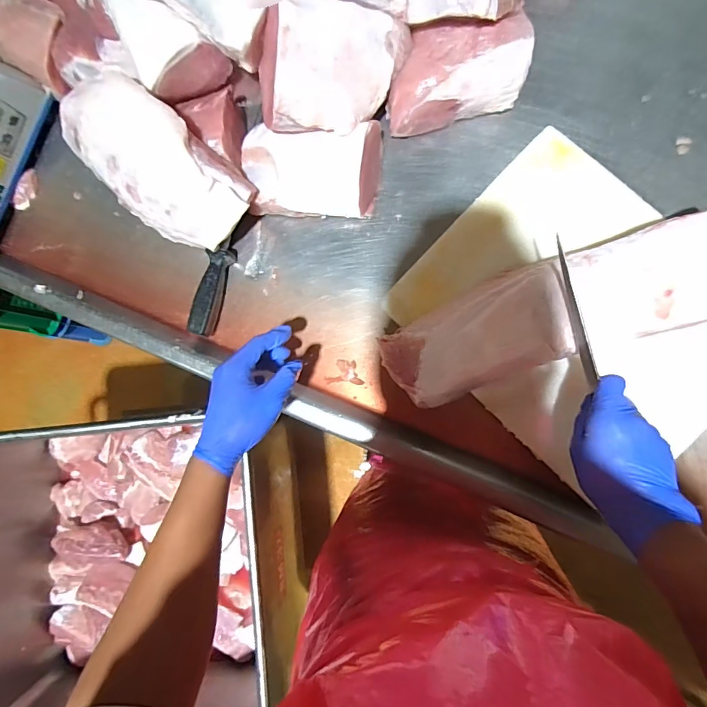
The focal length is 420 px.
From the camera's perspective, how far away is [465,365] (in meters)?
0.45

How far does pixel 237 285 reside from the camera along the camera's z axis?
59.6cm

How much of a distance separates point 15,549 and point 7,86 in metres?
1.00

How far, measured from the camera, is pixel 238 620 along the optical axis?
3.543 feet

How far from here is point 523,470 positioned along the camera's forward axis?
20.49 inches

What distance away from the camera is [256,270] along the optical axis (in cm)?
59.0

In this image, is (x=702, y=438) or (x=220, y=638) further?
(x=220, y=638)

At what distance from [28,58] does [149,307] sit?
0.39m

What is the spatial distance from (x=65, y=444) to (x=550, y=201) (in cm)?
122.7

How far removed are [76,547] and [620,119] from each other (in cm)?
136.1

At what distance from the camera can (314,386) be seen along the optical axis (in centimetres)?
56.9

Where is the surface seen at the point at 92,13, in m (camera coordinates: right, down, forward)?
(-0.341, -0.444, 0.552)

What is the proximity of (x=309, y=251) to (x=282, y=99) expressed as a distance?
18.3cm

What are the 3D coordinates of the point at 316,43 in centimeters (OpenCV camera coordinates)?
(-4.1, -34.0, 46.4)

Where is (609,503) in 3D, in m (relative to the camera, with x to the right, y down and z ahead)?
(0.229, 0.134, 0.379)

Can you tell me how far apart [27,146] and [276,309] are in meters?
0.45

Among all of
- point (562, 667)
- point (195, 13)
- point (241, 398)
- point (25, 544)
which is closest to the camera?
point (562, 667)

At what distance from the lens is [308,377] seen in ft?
1.87

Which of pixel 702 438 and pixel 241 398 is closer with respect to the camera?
pixel 241 398

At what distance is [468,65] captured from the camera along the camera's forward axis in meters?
0.50

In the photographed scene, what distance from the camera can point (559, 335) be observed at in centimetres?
44.2

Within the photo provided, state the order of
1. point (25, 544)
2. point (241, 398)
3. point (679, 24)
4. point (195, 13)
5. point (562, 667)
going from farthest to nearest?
point (25, 544) > point (679, 24) > point (195, 13) > point (241, 398) > point (562, 667)

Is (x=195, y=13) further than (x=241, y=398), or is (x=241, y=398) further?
(x=195, y=13)
